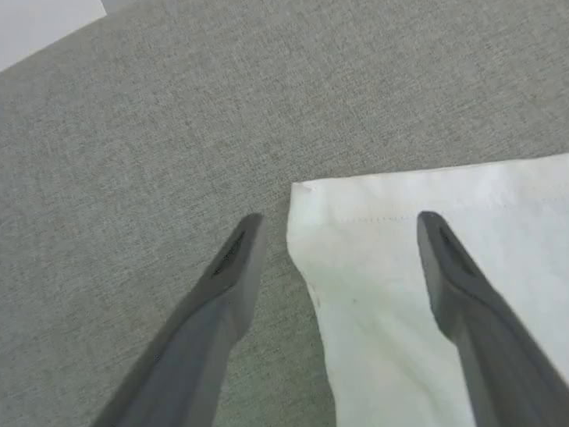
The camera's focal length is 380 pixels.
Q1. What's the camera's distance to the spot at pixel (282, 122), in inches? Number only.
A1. 5.9

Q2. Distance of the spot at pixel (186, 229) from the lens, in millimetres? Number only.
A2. 152

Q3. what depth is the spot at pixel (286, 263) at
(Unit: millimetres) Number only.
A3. 144

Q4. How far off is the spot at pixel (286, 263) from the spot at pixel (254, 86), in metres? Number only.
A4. 0.073

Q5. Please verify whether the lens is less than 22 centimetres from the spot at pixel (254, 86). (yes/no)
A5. Yes

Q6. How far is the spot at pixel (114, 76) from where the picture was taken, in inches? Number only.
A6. 6.6

